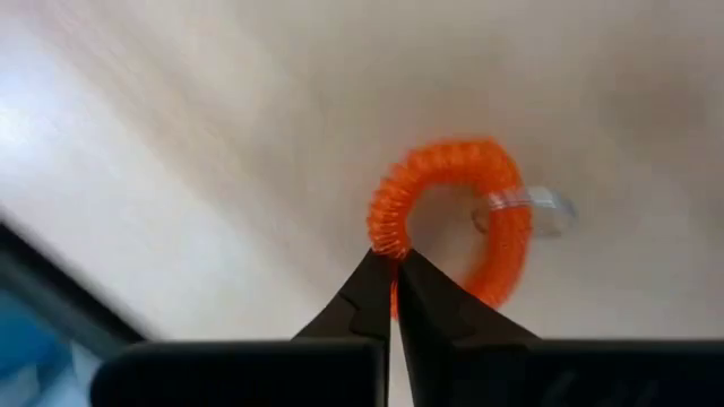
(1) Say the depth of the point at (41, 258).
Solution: roughly 0.135 metres
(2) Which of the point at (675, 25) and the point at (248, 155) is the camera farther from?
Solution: the point at (248, 155)
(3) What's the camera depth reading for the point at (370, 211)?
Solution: roughly 0.106 metres
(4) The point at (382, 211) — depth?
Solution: roughly 0.101 metres
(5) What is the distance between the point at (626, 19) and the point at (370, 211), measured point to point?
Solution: roughly 0.074 metres
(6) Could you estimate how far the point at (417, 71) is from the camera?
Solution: roughly 0.089 metres
